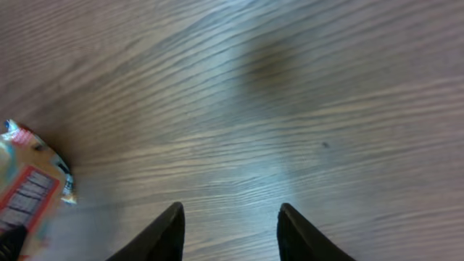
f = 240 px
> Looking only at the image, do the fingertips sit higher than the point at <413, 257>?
Yes.
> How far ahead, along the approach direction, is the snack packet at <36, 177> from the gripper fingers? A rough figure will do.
14 cm.
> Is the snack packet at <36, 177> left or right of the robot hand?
Left.
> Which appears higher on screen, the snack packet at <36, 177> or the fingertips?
The snack packet at <36, 177>.
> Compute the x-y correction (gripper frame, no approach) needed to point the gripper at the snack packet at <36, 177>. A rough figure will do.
Left 22 cm, down 9 cm.
